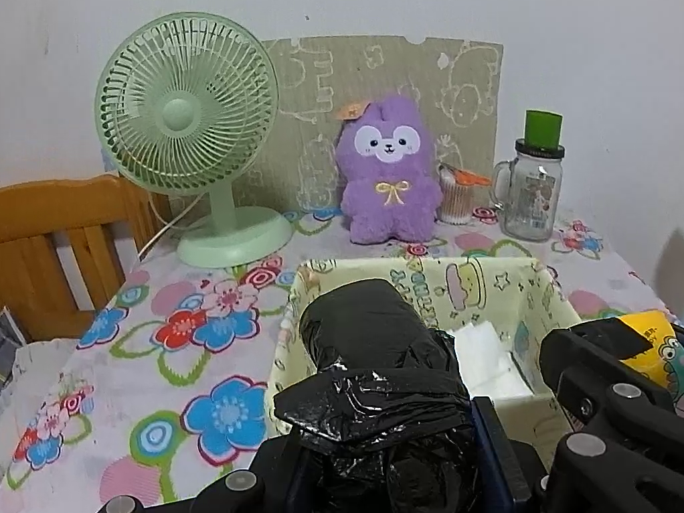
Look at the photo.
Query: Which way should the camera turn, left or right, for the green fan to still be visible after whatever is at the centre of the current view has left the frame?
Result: Left
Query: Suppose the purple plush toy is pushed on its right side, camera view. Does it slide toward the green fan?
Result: Yes
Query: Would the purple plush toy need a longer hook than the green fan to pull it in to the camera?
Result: Yes
